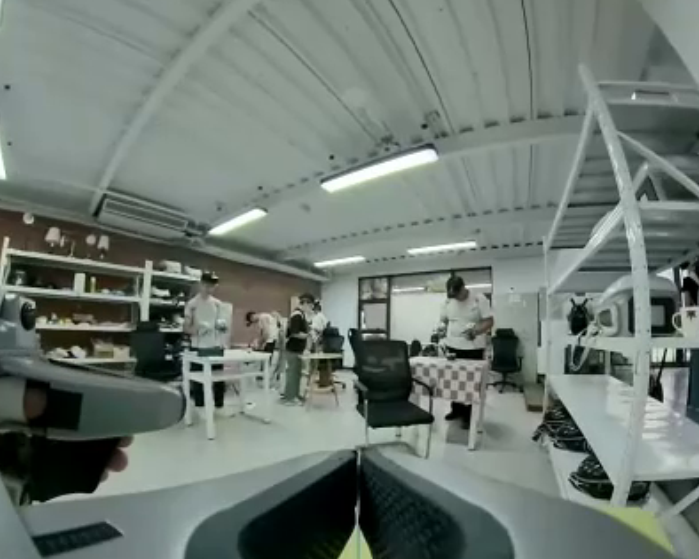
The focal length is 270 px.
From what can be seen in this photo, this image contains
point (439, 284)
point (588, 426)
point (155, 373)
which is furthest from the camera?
point (439, 284)

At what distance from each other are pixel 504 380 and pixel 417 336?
1777 mm

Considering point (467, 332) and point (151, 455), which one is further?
point (467, 332)

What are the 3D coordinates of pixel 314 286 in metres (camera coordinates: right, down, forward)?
(-0.821, 0.162, 6.352)

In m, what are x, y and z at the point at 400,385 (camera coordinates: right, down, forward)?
(0.414, 0.867, 2.055)

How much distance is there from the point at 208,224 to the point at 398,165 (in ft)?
11.776

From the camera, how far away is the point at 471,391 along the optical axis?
1.942m

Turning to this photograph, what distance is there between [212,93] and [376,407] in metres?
2.837

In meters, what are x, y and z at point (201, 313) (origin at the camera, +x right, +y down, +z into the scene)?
(-1.607, 0.333, 2.701)

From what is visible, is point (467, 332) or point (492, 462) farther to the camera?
point (467, 332)

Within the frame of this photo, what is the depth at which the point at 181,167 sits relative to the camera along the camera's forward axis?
282.8 centimetres

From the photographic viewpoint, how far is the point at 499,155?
8.276 ft

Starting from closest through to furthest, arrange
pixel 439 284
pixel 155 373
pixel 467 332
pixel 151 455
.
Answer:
pixel 151 455 → pixel 467 332 → pixel 155 373 → pixel 439 284

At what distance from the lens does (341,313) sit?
5.255m

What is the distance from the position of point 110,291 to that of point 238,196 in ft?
7.206

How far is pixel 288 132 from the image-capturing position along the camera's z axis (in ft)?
7.977

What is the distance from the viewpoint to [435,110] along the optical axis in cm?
207.8

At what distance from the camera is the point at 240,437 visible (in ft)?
7.109

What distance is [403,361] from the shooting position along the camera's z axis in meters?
2.163

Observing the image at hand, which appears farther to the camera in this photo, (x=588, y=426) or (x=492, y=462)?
(x=492, y=462)

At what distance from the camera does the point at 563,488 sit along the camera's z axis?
0.897 m

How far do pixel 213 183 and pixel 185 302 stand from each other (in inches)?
76.15

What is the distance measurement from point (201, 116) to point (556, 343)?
19.088 ft
